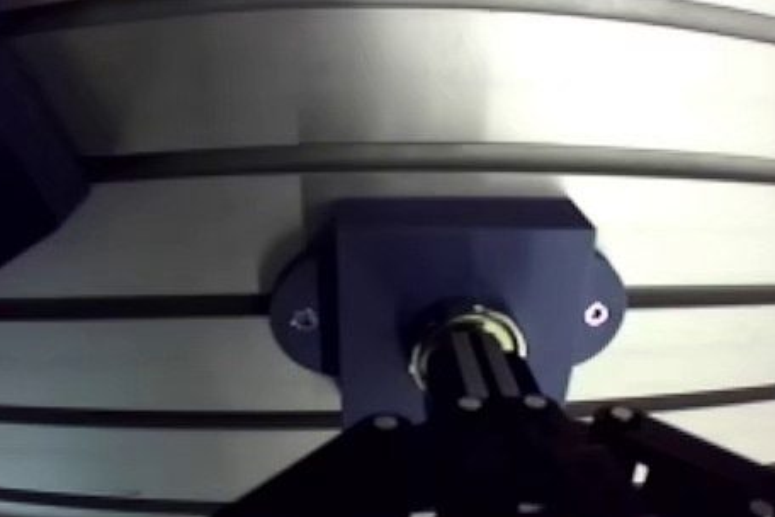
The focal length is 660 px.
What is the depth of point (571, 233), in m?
0.179
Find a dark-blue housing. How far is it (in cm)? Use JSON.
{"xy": [388, 276], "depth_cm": 18.3}
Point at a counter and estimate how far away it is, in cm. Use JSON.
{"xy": [694, 181], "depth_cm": 19.6}
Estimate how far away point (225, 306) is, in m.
0.222
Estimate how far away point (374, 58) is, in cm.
17.7
